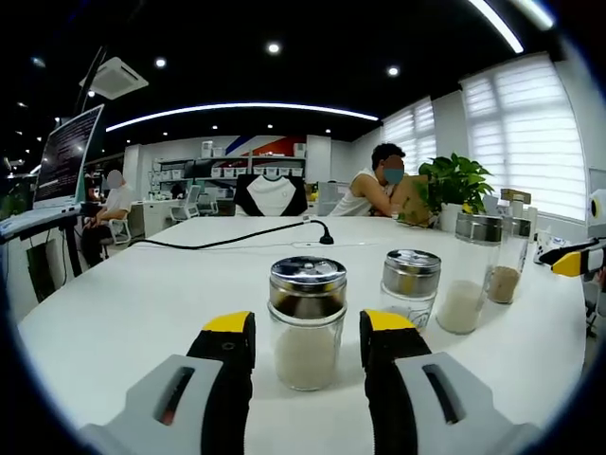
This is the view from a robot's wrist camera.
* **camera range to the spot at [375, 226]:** 0.835 m
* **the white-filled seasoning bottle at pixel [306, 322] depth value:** 0.092 m
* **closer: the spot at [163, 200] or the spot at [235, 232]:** the spot at [235, 232]
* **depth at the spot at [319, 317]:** 0.093 m
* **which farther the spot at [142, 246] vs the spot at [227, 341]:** the spot at [142, 246]
